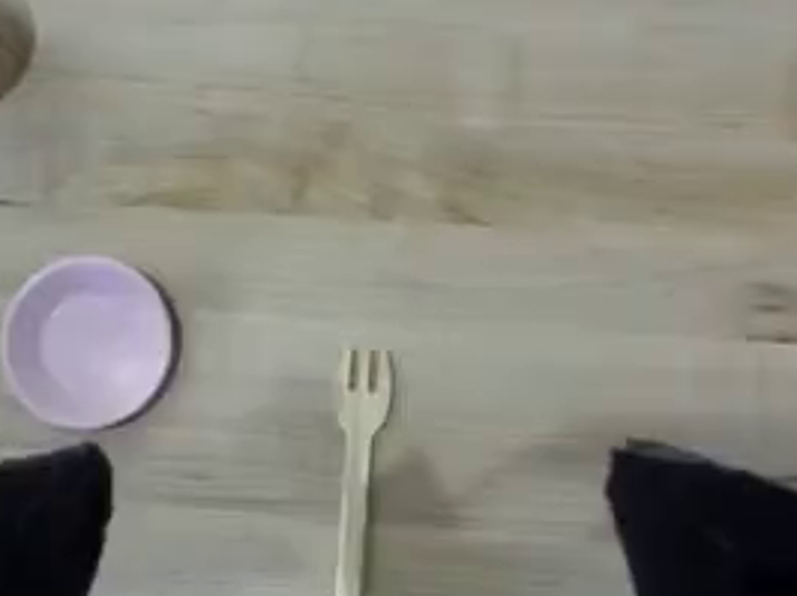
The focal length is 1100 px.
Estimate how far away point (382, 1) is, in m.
0.510
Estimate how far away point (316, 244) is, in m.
0.502
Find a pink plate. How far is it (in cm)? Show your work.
Location: (88, 318)
Edges: (1, 344), (172, 344)
Apparent size = 172 - 1 = 171 px
True size ≈ 7.9 cm
Depth = focal length · true size / apparent size = 1100 · 7.9 / 171 = 50.8 cm
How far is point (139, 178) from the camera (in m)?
0.512
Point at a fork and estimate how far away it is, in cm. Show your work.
Location: (370, 363)
Edges: (364, 351), (364, 573)
Apparent size = 573 - 351 = 222 px
True size ≈ 9.9 cm
Depth = focal length · true size / apparent size = 1100 · 9.9 / 222 = 49.1 cm
